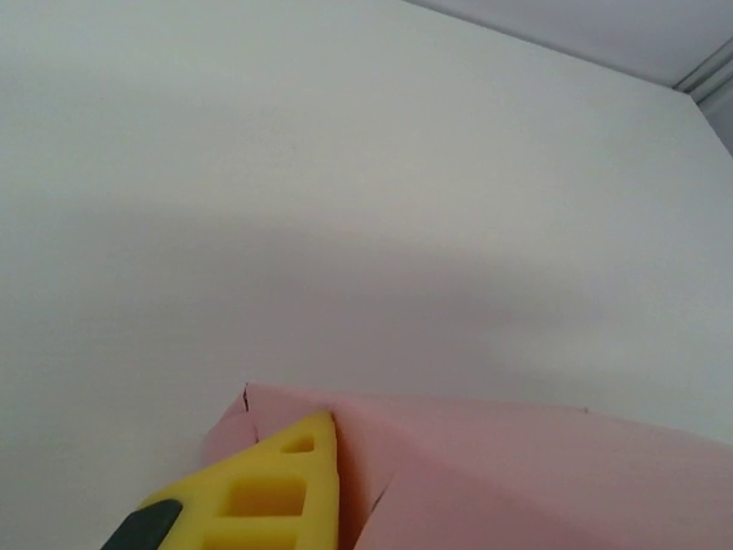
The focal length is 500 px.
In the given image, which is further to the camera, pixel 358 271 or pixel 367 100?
pixel 367 100

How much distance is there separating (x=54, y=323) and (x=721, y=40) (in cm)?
70.2

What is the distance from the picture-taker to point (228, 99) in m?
0.260

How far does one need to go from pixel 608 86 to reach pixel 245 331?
466 mm

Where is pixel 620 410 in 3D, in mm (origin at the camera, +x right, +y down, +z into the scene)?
(142, 76, 278)

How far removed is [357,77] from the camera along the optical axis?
0.319 meters

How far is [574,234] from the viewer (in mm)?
342

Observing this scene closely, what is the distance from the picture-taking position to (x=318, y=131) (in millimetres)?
279

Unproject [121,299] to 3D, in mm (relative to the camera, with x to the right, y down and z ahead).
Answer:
(-94, 9, 186)

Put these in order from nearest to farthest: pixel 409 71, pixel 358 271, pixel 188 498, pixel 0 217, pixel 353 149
pixel 188 498 < pixel 0 217 < pixel 358 271 < pixel 353 149 < pixel 409 71

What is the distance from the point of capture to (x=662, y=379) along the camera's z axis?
310 mm

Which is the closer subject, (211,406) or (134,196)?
(211,406)

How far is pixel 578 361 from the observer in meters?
0.283

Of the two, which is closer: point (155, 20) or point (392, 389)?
point (392, 389)

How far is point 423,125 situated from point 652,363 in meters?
0.210

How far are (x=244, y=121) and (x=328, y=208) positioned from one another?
0.065 metres

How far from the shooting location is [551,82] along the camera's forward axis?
443mm

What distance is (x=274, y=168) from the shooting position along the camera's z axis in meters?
0.251

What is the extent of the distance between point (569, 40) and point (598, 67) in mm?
42

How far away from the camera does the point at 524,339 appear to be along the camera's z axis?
0.272 m

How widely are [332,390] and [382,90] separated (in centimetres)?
20.9

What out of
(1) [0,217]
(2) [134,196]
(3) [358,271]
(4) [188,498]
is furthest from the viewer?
(3) [358,271]

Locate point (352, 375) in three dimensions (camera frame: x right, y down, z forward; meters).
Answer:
(-0.006, 0.043, 0.215)
